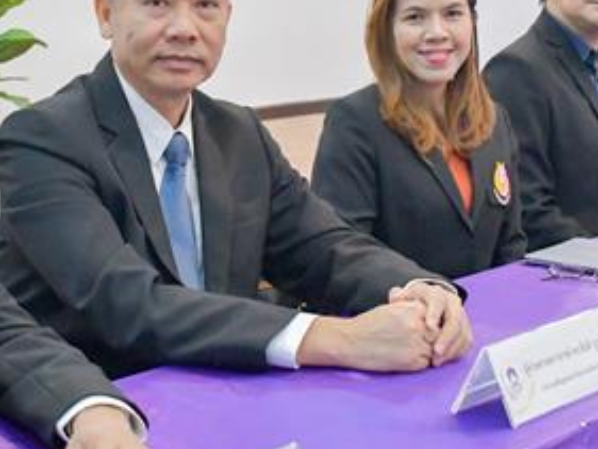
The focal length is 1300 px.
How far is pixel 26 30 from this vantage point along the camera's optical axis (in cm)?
714

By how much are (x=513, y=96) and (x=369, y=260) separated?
1112 millimetres

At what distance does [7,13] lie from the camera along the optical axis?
23.3 feet

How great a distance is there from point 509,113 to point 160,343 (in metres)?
1.59

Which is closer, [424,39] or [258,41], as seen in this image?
[424,39]

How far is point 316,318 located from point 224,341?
0.14 metres

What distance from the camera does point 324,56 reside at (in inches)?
366

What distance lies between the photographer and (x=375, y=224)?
8.79 ft

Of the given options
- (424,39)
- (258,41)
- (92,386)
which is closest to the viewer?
(92,386)

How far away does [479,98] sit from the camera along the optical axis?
2.73 m

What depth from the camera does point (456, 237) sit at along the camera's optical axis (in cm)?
265

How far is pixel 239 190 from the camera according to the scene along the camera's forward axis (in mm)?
2121

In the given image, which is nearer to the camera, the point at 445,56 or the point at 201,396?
the point at 201,396

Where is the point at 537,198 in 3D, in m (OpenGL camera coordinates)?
(0.56, 0.06, -3.06)

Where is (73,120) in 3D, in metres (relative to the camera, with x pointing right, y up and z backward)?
(-0.35, 0.16, -1.99)

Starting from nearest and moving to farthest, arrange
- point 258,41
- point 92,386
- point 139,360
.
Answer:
point 92,386 < point 139,360 < point 258,41

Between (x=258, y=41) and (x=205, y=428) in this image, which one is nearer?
(x=205, y=428)

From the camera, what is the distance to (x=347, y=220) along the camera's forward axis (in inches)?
103

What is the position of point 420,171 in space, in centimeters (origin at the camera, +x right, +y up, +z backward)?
(25, 11, -264)

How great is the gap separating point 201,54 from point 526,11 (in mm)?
9532

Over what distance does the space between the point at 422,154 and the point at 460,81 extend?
19cm

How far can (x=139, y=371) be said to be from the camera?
189 cm

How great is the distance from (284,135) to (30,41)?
2090 mm
